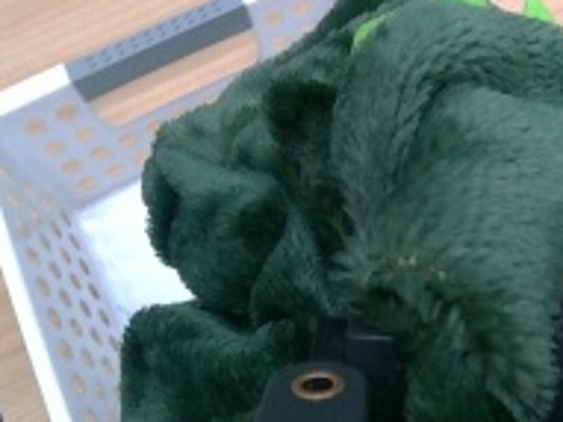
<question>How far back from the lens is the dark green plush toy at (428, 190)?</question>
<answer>7.8 centimeters.</answer>
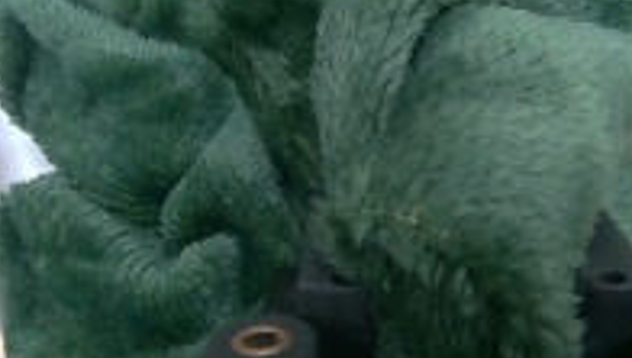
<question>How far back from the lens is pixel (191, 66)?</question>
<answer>13.6 centimeters.</answer>
